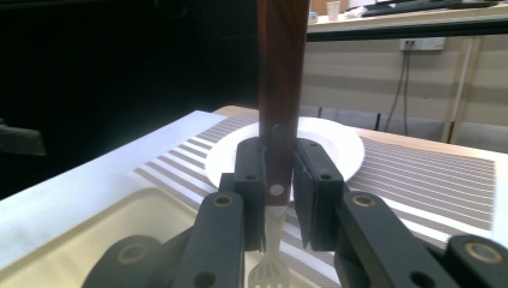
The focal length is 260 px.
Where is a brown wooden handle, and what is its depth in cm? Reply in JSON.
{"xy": [283, 15], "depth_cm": 7.0}
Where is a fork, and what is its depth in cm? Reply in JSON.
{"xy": [268, 275], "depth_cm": 12.6}
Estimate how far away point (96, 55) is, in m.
0.782
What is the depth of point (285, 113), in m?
0.078
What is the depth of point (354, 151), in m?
0.326
